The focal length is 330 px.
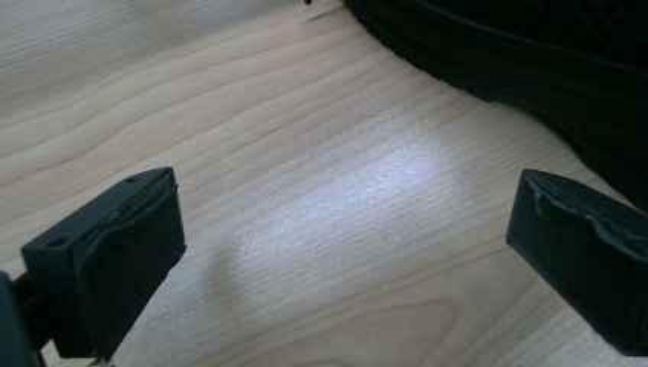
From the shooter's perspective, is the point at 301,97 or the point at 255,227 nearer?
the point at 255,227

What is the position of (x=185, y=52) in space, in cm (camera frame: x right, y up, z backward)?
(-6.3, 6.0, -15.1)

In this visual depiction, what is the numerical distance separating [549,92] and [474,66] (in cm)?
2.8

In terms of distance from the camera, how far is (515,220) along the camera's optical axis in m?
0.083

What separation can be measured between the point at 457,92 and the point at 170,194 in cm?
11.8

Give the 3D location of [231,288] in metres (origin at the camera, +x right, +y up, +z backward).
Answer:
(-0.030, -0.034, -0.108)

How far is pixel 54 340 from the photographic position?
0.193 ft

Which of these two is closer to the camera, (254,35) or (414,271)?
(414,271)

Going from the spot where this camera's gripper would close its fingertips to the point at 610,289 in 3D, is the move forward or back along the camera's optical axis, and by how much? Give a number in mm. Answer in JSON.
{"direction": "back", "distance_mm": 51}

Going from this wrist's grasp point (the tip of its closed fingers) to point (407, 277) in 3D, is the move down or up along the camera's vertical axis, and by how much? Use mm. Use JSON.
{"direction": "down", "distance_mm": 29}

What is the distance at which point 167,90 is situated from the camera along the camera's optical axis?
14.2cm

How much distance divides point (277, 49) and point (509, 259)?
0.127m

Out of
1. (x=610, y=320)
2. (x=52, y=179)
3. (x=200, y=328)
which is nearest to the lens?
(x=610, y=320)

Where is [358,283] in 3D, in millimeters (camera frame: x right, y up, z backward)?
(11, -33, -108)

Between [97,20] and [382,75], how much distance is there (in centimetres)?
14.1

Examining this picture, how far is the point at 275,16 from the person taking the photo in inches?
6.30

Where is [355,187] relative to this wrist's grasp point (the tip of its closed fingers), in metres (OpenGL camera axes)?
(0.002, 0.001, -0.011)

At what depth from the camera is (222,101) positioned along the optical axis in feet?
0.456

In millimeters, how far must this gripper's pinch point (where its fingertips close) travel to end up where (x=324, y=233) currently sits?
18

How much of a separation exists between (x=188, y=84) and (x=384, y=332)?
12.4 cm

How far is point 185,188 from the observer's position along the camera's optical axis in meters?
0.123

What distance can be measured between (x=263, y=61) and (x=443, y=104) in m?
0.081

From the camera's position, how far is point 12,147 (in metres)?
0.131

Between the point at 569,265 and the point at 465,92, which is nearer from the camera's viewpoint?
the point at 569,265

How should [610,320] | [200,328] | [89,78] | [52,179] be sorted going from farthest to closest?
[89,78], [52,179], [200,328], [610,320]

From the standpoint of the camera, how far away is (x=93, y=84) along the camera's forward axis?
0.470ft

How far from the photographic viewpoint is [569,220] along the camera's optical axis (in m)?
0.067
